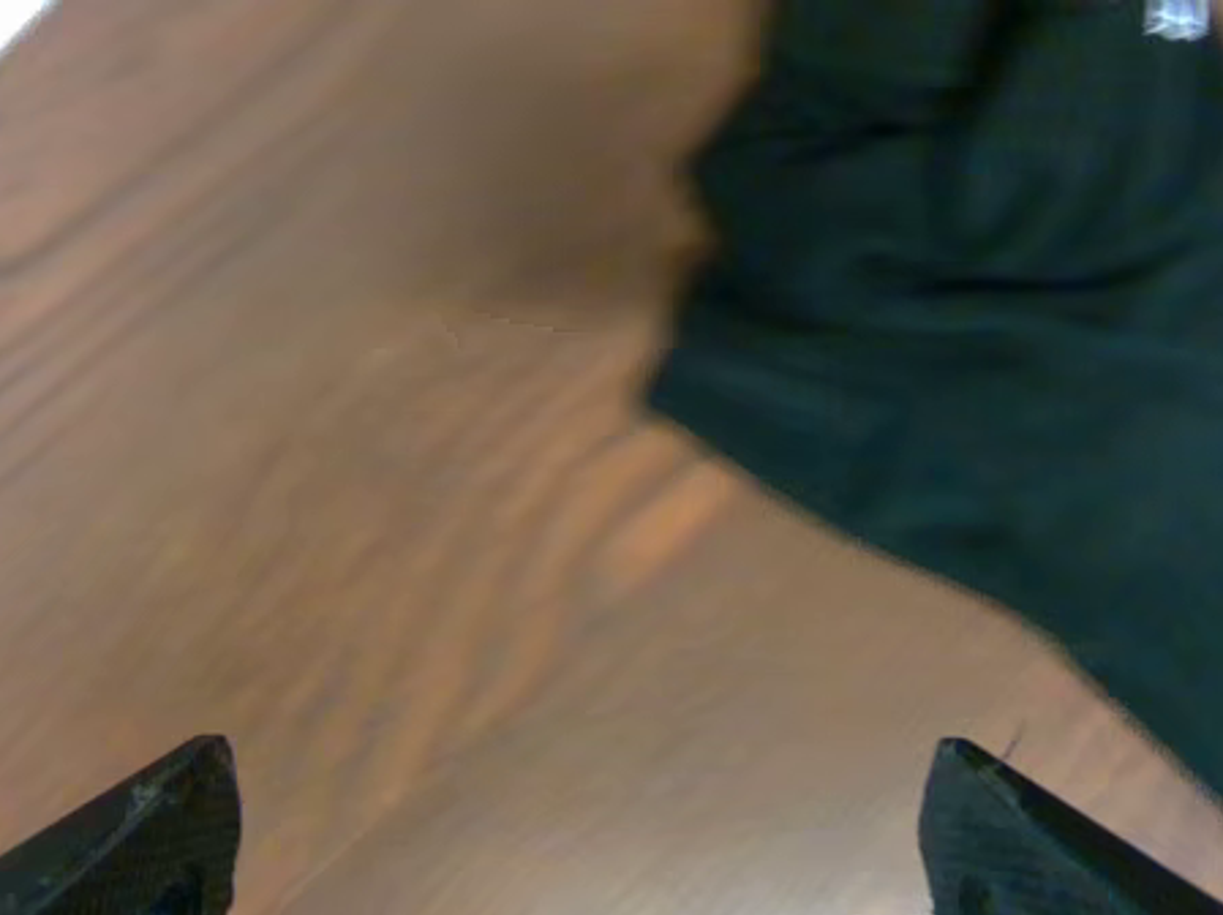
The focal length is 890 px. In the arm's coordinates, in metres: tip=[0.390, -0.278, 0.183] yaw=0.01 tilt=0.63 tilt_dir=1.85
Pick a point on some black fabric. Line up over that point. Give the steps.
Black fabric: pixel (1066, 322)
Where the gripper would land: (695, 704)
Error right in the picture ≈ 0.115 m
Error up in the picture ≈ 0.116 m
Picture right, in the arm's axes = (cos(yaw), sin(yaw)) = (cos(0.01), sin(0.01)) = (1.000, 0.010)
Picture up, in the arm's axes = (-sin(yaw), cos(yaw)) = (-0.010, 1.000)
Move = error right × picture right + error up × picture up = 0.115 × (1.000, 0.010) + 0.116 × (-0.010, 1.000) = (0.114, 0.117) m
Goal = tip + move = (0.390, -0.278) + (0.114, 0.117) = (0.504, -0.161) m
Distance to move = √(0.114² + 0.117²) = 0.163 m
Already lined up (within 0.02 m)? 0.163 ≥ 0.02, so no
